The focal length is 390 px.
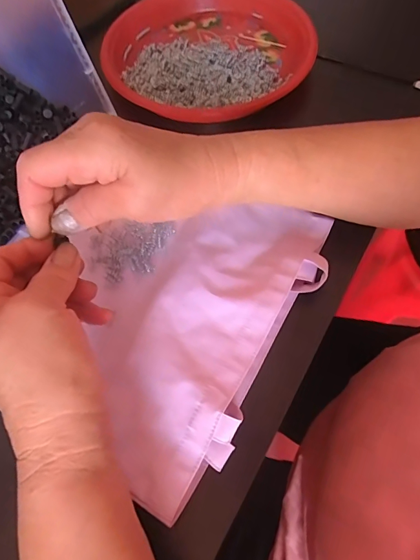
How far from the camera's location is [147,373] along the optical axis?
270 millimetres

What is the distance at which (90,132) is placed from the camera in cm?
20.1

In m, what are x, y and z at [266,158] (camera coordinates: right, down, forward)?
(0.036, -0.078, 0.244)

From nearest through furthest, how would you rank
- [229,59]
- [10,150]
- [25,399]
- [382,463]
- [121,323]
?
[25,399]
[382,463]
[121,323]
[10,150]
[229,59]

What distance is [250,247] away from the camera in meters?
0.316

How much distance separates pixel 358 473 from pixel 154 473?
14.8 cm

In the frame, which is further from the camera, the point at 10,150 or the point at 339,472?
the point at 10,150

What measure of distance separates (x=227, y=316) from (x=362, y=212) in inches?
5.20

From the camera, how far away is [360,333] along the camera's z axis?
53.7 cm

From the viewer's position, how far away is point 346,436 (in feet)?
1.059

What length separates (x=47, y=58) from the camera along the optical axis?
348 millimetres

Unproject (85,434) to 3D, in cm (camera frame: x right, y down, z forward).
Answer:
(-6.3, 7.8, 19.9)

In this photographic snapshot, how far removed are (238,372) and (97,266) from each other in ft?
0.506

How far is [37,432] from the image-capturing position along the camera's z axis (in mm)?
190

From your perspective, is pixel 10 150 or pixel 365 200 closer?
pixel 365 200

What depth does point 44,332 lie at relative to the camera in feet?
0.649

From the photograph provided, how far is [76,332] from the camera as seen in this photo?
0.209m

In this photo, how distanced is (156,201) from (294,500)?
0.349 metres

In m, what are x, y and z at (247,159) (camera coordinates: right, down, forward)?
(0.024, -0.077, 0.242)

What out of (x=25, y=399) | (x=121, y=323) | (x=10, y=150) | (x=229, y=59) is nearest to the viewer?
(x=25, y=399)

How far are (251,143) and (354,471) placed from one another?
0.248 meters

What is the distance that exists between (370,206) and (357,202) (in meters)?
0.012

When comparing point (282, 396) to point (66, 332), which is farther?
point (282, 396)
